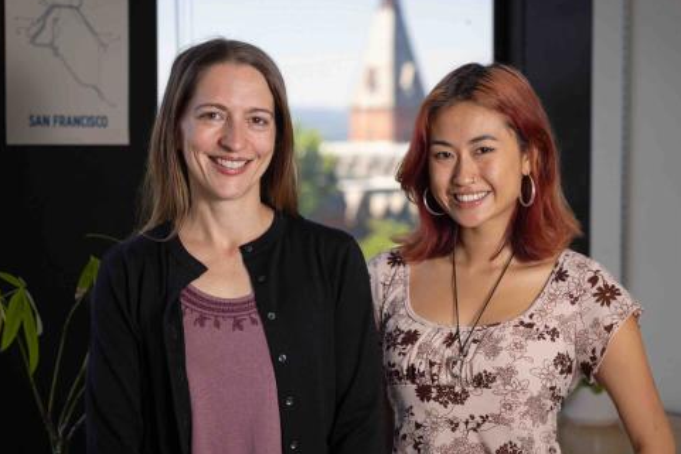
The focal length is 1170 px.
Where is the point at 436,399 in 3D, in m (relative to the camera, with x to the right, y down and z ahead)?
(0.16, 0.29, 1.93)

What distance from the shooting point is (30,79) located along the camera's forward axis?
9.54 ft

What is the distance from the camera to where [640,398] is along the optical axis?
1.93 metres

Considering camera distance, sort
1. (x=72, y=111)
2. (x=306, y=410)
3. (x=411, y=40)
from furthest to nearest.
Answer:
(x=411, y=40) → (x=72, y=111) → (x=306, y=410)

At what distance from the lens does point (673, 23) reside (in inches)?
155

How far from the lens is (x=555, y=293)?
6.48 ft

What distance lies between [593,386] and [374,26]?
1353 mm

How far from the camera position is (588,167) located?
13.4 feet

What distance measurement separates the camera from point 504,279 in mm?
2017

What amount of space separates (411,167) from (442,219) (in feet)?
0.38

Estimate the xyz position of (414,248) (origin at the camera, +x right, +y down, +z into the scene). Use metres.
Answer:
(0.13, 0.04, 2.10)

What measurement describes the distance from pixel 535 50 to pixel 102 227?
1.72 metres

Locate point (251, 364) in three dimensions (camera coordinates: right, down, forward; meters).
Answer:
(-0.14, 0.21, 1.80)

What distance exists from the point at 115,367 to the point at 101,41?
1430 millimetres

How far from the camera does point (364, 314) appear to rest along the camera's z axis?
1896 millimetres

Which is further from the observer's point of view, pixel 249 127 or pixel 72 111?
pixel 72 111

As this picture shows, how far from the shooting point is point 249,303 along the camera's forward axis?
1.84 metres

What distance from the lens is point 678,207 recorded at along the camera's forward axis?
3941 mm

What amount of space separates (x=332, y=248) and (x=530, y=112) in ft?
1.35

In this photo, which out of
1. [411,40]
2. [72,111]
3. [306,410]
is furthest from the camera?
[411,40]

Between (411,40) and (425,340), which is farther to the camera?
(411,40)

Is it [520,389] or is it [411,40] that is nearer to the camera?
[520,389]

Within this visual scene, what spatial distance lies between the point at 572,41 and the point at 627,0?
0.24 metres
